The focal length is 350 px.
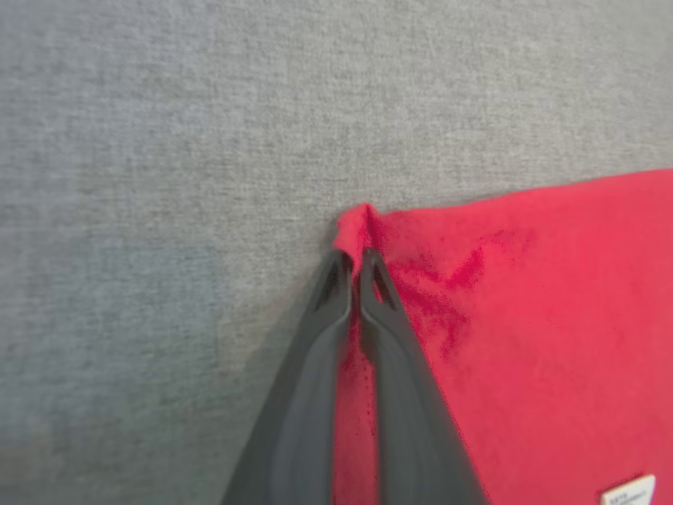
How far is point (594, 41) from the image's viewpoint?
12.6 cm

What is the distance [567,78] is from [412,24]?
6.4 centimetres

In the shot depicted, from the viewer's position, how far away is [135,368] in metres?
0.07

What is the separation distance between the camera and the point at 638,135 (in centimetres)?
13.1

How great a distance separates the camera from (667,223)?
133mm

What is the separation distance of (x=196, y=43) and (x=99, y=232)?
0.163 feet

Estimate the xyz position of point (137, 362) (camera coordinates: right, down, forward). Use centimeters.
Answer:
(-4.2, 2.4, 7.4)

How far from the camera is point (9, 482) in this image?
66 mm

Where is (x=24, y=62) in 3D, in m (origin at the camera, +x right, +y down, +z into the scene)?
(-0.067, -0.041, 0.070)

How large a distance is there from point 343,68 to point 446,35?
0.04 metres

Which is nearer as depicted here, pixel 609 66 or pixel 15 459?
pixel 15 459

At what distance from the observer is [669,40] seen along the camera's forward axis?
0.14 metres

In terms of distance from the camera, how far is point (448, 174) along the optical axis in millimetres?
101

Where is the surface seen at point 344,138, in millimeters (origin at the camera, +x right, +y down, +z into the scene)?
(2, -30, 91)

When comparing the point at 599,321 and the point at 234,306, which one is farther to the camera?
the point at 599,321

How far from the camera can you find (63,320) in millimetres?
70

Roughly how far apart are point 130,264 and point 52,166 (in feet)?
0.09

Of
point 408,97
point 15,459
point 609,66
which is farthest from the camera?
point 609,66

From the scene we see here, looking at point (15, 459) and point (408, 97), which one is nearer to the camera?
point (15, 459)

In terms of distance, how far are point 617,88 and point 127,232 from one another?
0.18 metres

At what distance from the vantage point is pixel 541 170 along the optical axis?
11.2cm

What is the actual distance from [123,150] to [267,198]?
0.107 ft

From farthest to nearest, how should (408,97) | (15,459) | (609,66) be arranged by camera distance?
(609,66) → (408,97) → (15,459)
